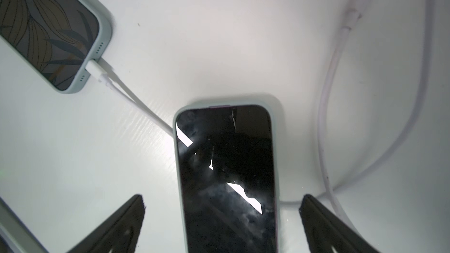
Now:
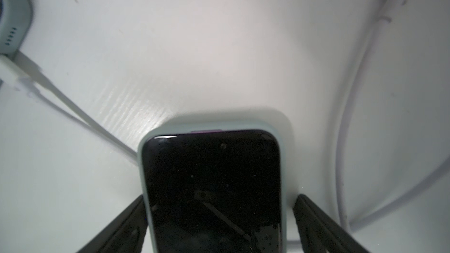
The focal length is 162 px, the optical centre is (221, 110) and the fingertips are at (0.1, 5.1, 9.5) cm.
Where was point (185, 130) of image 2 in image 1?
[205, 105]
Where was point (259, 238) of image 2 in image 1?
[258, 193]
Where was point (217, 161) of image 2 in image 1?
[227, 128]
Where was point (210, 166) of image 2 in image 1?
[221, 132]
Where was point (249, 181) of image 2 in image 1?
[249, 144]
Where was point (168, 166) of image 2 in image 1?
[193, 132]
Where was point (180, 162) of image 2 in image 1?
[201, 129]
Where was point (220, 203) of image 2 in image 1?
[228, 160]
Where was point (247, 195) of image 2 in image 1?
[248, 155]
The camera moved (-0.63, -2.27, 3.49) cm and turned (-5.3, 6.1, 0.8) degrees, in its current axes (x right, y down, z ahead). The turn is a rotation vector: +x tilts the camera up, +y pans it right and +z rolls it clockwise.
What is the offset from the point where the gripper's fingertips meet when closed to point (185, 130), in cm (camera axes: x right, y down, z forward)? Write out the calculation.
Match in image 1: (205, 105)
Lens distortion: small
Without the rotation = (205, 105) rotated by (5.3, -6.1, -0.8) degrees = (187, 90)
Disparity in y = 90 - 130 = -40 px
Pixels from centre = 90 - 110 = -20 px
Depth = (focal length * move down - pixels from centre * move ahead) / disparity = (162 * (-2.27) - (-20) * 3.49) / (-40) = (-367.74 - (-69.8)) / (-40) = -297.94 / (-40) = 7.4 cm
Right of the camera = (x - centre x) * depth / focal length = (185 - 221) * 7.4 / 162 = -1.6 cm
Down from the camera = (y - centre y) * depth / focal length = (130 - 110) * 7.4 / 162 = 0.9 cm
Offset = (right, down, depth) - fingertips = (-1.6, 0.9, 7.4) - (0.1, 5.1, 9.5) = (-1.7, -4.2, -2.1) cm
Between the fingers? no
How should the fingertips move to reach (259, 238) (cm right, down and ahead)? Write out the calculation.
Match in image 1: (258, 193)
Lens distortion: small
Without the rotation = (258, 193) rotated by (5.3, -6.1, -0.8) degrees = (240, 173)
Disparity in y = 173 - 238 = -65 px
Pixels from centre = 173 - 110 = 63 px
Depth = (focal length * move down - pixels from centre * move ahead) / disparity = (162 * (-2.27) - 63 * 3.49) / (-65) = (-367.74 - 219.87) / (-65) = -587.61 / (-65) = 9.0 cm
Right of the camera: about 2.2 cm
Down from the camera: about 6.7 cm
Offset = (right, down, depth) - fingertips = (2.2, 6.7, 9.0) - (0.1, 5.1, 9.5) = (2.1, 1.6, -0.5) cm
Between the fingers? maybe
